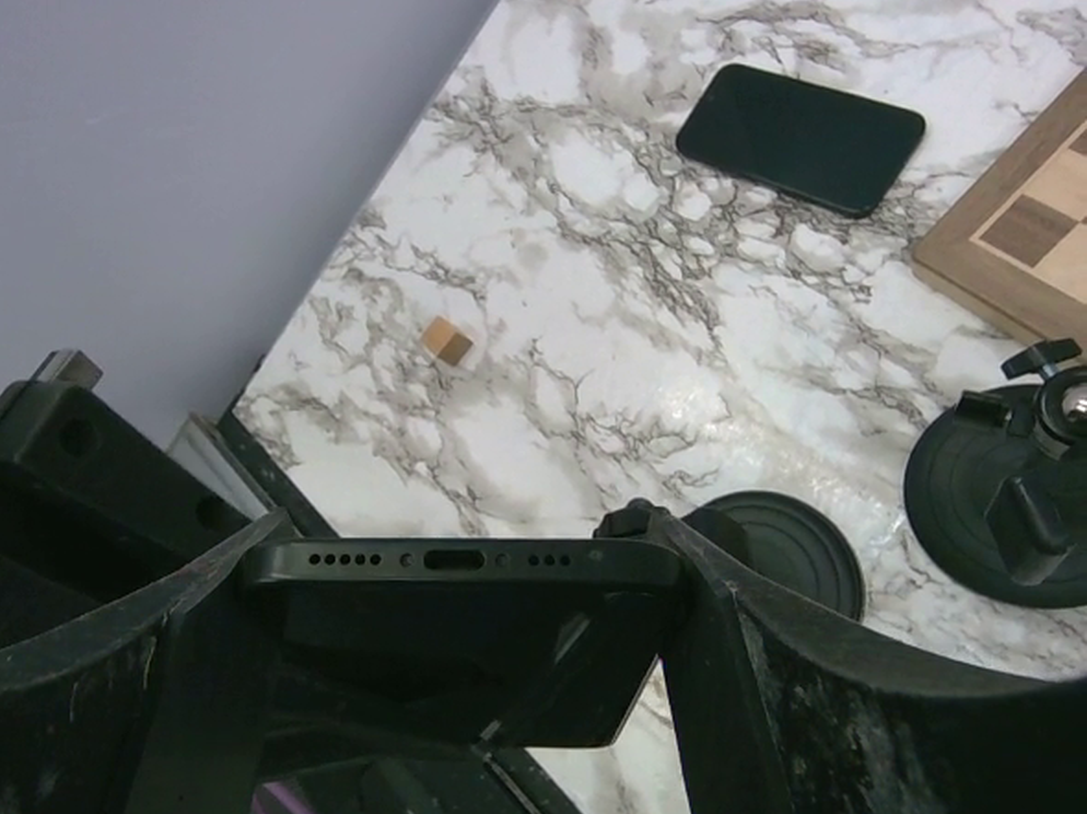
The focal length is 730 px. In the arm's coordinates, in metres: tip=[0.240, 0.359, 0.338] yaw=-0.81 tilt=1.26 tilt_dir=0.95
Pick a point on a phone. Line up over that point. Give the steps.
Phone: pixel (831, 148)
Where the gripper would land: (776, 629)
Error right in the picture ≈ 0.075 m
Error up in the picture ≈ 0.289 m
Picture right, in the arm's axes = (cos(yaw), sin(yaw)) = (cos(-0.81), sin(-0.81)) = (0.689, -0.724)
Picture up, in the arm's axes = (-sin(yaw), cos(yaw)) = (0.724, 0.689)
Move = error right * picture right + error up * picture up = 0.075 * (0.689, -0.724) + 0.289 * (0.724, 0.689) = (0.261, 0.145) m
Goal = tip + move = (0.240, 0.359) + (0.261, 0.145) = (0.501, 0.504) m
Distance to move = sqrt(0.261^2 + 0.145^2) = 0.299 m
Lined up already (within 0.02 m)? 0.299 >= 0.02, so no
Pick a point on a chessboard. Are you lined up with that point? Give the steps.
Chessboard: pixel (1006, 253)
Where the gripper would land: (776, 629)
Error right in the picture ≈ 0.145 m
Error up in the picture ≈ 0.182 m
Picture right, in the arm's axes = (cos(yaw), sin(yaw)) = (cos(-0.81), sin(-0.81)) = (0.689, -0.724)
Picture up, in the arm's axes = (-sin(yaw), cos(yaw)) = (0.724, 0.689)
Move = error right * picture right + error up * picture up = 0.145 * (0.689, -0.724) + 0.182 * (0.724, 0.689) = (0.232, 0.020) m
Goal = tip + move = (0.240, 0.359) + (0.232, 0.020) = (0.472, 0.379) m
Distance to move = sqrt(0.232^2 + 0.020^2) = 0.233 m
Lined up (within 0.02 m)? 0.233 >= 0.02, so no
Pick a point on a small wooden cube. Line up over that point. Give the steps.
Small wooden cube: pixel (443, 339)
Where the gripper would land: (776, 629)
Error right in the picture ≈ -0.209 m
Error up in the picture ≈ 0.223 m
Picture right, in the arm's axes = (cos(yaw), sin(yaw)) = (cos(-0.81), sin(-0.81)) = (0.689, -0.724)
Picture up, in the arm's axes = (-sin(yaw), cos(yaw)) = (0.724, 0.689)
Move = error right * picture right + error up * picture up = -0.209 * (0.689, -0.724) + 0.223 * (0.724, 0.689) = (0.017, 0.305) m
Goal = tip + move = (0.240, 0.359) + (0.017, 0.305) = (0.257, 0.664) m
Distance to move = sqrt(0.017^2 + 0.305^2) = 0.305 m
Lined up already (within 0.02 m)? 0.305 >= 0.02, so no
